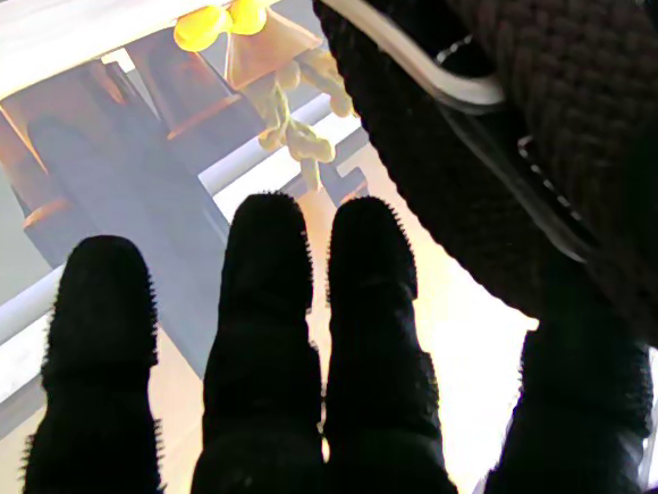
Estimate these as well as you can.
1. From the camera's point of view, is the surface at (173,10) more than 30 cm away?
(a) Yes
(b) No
(a) Yes
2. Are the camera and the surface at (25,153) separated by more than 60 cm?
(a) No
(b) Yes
(a) No
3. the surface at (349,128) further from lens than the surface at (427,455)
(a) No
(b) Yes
(b) Yes
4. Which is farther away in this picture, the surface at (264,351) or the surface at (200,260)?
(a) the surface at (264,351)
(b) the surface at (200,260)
(b) the surface at (200,260)
